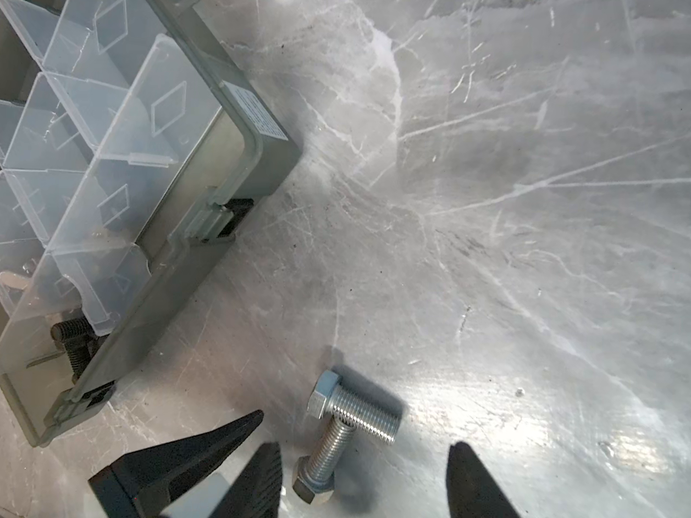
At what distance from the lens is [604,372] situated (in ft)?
0.519

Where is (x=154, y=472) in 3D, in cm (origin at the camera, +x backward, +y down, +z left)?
(-18.3, 9.5, 9.0)

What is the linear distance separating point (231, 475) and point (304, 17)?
285 mm

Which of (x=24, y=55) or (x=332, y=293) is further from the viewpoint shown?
(x=24, y=55)

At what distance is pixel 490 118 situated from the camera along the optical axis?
0.166 meters

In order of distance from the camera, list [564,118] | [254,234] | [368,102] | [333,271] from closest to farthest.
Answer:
[564,118] → [368,102] → [333,271] → [254,234]

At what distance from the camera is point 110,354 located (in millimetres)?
241

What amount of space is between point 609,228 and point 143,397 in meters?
0.335

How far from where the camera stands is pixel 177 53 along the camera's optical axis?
18.1cm

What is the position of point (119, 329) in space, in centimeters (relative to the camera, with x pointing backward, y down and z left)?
(-22.6, 3.9, 13.2)

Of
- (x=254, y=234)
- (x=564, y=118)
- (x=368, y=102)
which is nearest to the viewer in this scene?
(x=564, y=118)

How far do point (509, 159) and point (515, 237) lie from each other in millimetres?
34

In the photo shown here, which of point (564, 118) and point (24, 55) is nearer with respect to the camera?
point (564, 118)

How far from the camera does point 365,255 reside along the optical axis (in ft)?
0.666

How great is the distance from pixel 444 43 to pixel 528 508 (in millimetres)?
215

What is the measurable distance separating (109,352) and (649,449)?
291 mm

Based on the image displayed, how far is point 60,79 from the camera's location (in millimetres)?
215

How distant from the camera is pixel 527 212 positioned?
16.4cm

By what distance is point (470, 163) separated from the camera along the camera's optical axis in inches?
6.77

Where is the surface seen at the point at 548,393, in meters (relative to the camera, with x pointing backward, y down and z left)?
(-0.170, 0.059, -0.095)

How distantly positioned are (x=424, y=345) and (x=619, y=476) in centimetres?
10.0

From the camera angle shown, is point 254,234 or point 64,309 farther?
point 64,309

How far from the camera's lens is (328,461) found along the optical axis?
8.45 inches
